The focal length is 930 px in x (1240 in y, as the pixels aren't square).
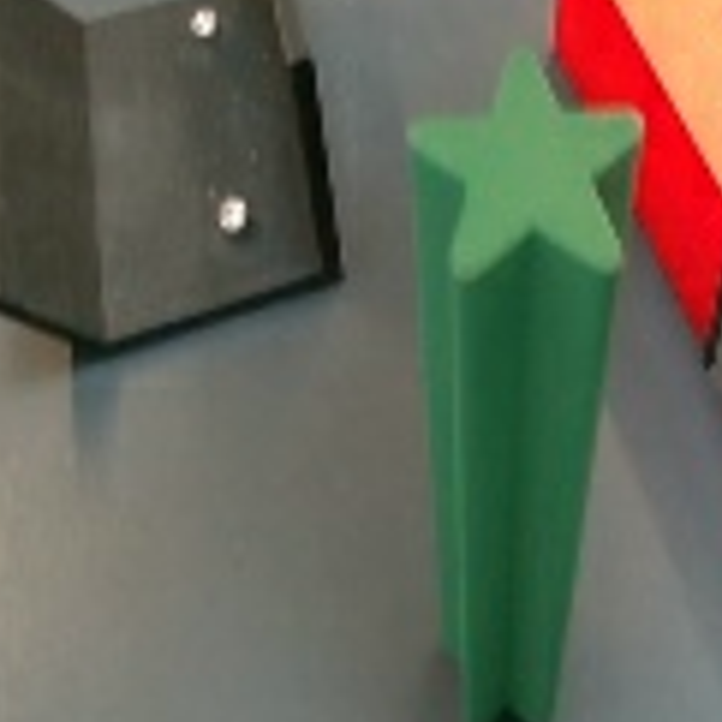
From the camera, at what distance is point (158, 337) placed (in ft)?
1.016

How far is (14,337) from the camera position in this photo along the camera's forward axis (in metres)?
0.318

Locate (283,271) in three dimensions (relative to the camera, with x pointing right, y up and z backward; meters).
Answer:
(-0.024, 0.022, -0.310)

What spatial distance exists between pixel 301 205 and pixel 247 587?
10.2 cm

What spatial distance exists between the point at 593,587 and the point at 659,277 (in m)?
0.087

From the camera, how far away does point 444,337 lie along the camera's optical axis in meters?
0.158

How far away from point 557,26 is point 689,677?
0.186m

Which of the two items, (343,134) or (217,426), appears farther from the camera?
(343,134)

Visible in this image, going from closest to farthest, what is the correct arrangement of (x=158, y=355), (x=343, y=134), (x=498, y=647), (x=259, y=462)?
(x=498, y=647) → (x=259, y=462) → (x=158, y=355) → (x=343, y=134)

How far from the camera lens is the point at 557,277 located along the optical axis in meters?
0.128

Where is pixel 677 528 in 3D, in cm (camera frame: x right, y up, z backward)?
(9.2, -3.6, -26.3)

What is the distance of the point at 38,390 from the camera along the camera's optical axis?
0.308 m

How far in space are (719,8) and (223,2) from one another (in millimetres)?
189

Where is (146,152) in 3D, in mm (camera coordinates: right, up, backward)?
(-75, 56, -339)

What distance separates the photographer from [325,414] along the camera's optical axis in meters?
0.293

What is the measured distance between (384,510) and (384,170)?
3.98 inches

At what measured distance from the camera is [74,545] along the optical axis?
0.930 ft

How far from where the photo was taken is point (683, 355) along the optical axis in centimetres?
28.7

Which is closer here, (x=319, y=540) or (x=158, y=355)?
(x=319, y=540)

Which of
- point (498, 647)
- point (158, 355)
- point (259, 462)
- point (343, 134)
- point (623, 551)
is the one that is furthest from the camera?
point (343, 134)

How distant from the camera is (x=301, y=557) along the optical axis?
0.273 metres

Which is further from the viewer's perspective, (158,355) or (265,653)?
(158,355)

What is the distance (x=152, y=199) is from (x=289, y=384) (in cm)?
7.4
